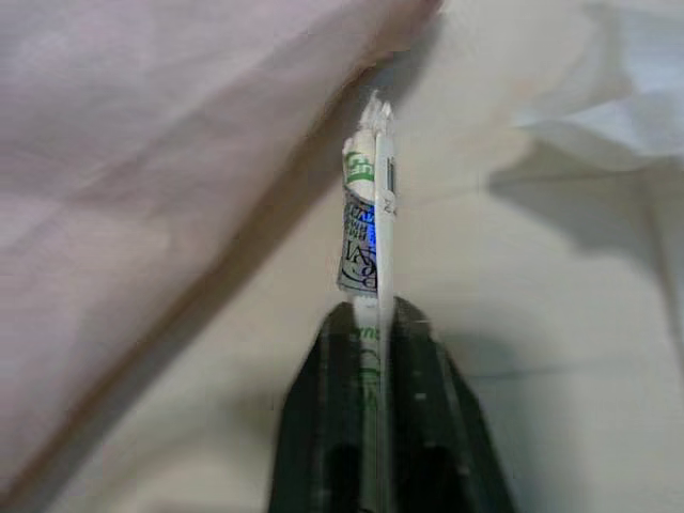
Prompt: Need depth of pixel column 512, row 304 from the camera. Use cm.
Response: 10.2 cm

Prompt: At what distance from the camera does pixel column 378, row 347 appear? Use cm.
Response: 9.2 cm

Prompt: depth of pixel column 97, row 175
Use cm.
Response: 8.7 cm

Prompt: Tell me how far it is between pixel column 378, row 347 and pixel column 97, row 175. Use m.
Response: 0.067 m

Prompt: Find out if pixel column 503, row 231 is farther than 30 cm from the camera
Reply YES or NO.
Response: NO

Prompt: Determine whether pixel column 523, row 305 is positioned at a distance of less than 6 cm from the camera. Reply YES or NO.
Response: NO

